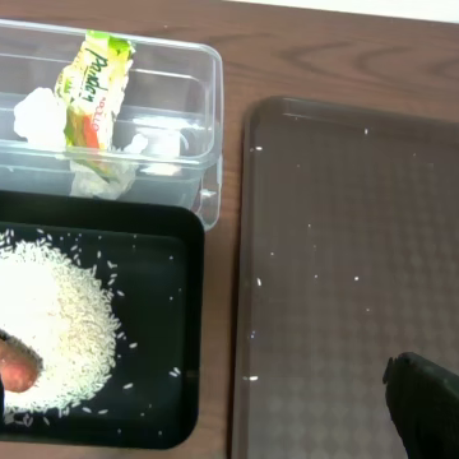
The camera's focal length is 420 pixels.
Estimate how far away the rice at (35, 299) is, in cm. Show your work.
Physical span ≈ 14.7 cm
Edges: (11, 245), (80, 401)
Span in pixels = √((80 − 11)² + (401 − 245)²) = 171 px
Depth = focal length × physical span ÷ span in pixels = 420 × 14.7 ÷ 171 = 36.1 cm
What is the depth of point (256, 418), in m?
0.32
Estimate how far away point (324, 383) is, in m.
0.34
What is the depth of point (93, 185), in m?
0.34
